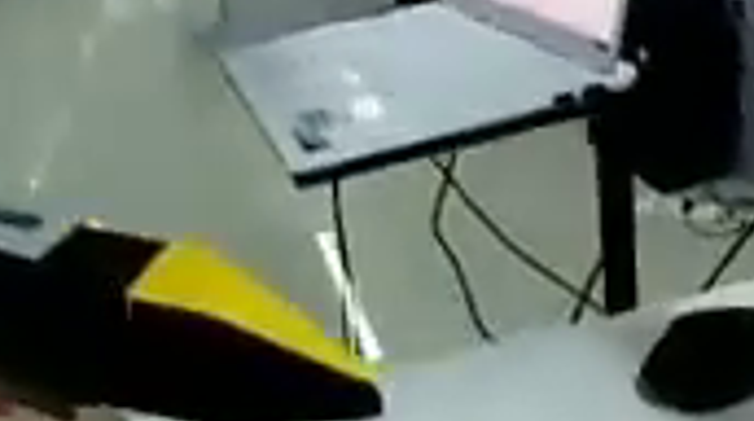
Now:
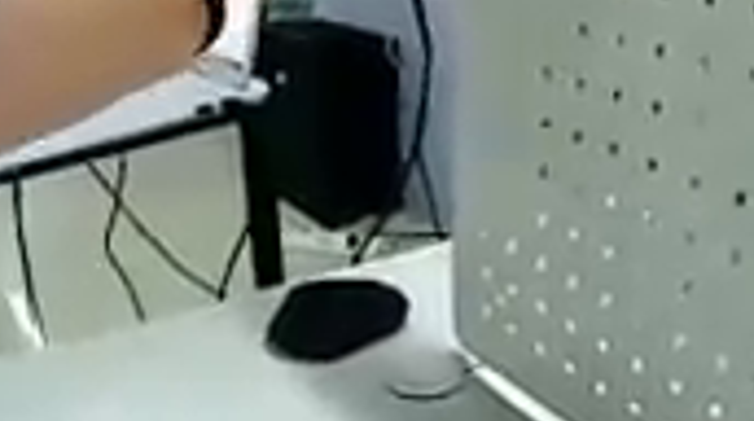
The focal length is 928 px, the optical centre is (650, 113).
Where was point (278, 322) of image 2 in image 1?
[654, 358]
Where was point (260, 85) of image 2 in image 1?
[628, 69]
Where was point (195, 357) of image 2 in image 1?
[554, 398]
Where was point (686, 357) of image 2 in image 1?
out of view
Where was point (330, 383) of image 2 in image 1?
out of view
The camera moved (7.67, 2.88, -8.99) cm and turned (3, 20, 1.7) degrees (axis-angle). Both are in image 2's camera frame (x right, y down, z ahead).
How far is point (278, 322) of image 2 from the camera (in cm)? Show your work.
In image 1: (654, 358)
Lens distortion: too large to triangulate
Depth ~ 56.5 cm
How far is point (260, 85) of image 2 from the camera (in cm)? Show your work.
In image 1: (628, 69)
Lens distortion: too large to triangulate
Depth ~ 72.8 cm
